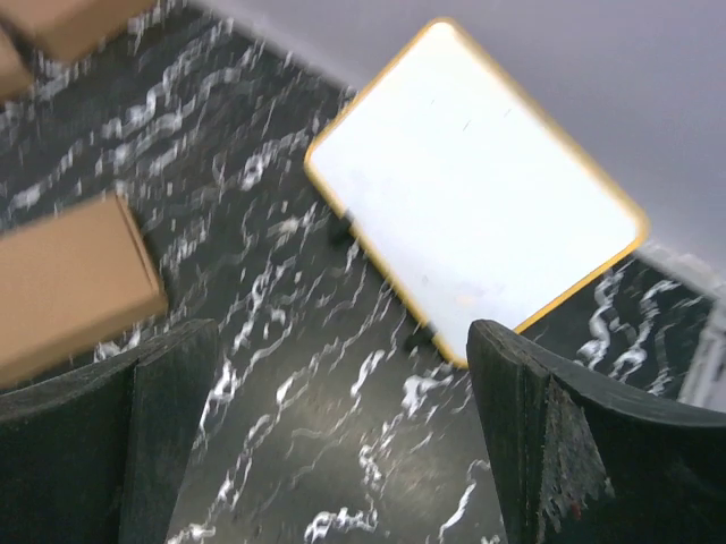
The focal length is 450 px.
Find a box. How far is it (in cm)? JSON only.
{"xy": [79, 280], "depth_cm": 43.6}
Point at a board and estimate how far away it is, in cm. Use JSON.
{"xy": [478, 206], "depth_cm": 43.2}
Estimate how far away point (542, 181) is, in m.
0.41
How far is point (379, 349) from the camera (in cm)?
46.4
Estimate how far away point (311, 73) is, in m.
0.60
